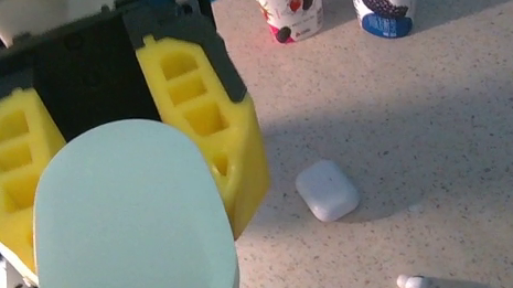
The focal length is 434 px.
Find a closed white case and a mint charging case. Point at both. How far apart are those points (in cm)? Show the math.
Closed white case: at (326, 190), depth: about 39.1 cm
Mint charging case: at (134, 247), depth: about 8.7 cm
Gap in the image plane: about 11.6 cm
Depth gap = 39.1 - 8.7 = 30.4 cm
Total distance = sqrt(gap in the image plane^2 + depth gap^2) = sqrt(11.6^2 + 30.4^2) = 32.5 cm
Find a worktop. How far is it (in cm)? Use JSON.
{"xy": [481, 115], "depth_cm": 40.4}
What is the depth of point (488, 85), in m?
0.420
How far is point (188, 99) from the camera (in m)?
0.129
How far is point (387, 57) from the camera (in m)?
0.487
